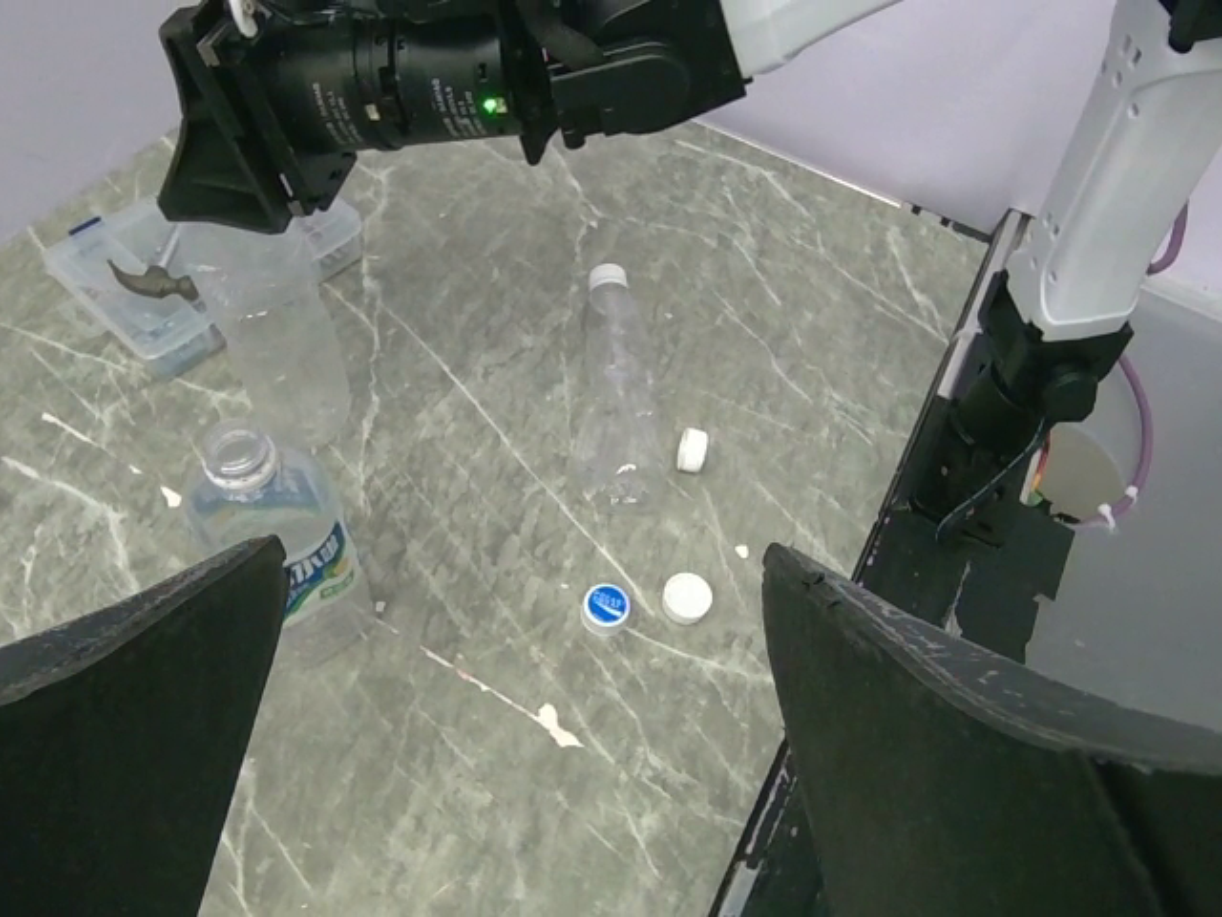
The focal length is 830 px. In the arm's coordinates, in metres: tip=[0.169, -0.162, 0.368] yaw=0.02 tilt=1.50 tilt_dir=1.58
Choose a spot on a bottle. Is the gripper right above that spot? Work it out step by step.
Bottle: at (262, 491)
Where the gripper would land: (498, 875)
Gap right in the picture ≈ -0.112 m
Gap up in the picture ≈ 0.128 m
Picture right, in the arm's axes = (cos(yaw), sin(yaw)) = (cos(0.02), sin(0.02)) = (1.000, 0.020)
Picture up, in the arm's axes = (-sin(yaw), cos(yaw)) = (-0.020, 1.000)
Move = gap right × picture right + gap up × picture up = -0.112 × (1.000, 0.020) + 0.128 × (-0.020, 1.000) = (-0.115, 0.126) m
Goal = tip + move = (0.169, -0.162) + (-0.115, 0.126) = (0.054, -0.036) m
Distance to move = √((-0.115)² + 0.126²) = 0.171 m
Lined up (within 0.02 m)? 0.171 ≥ 0.02, so no
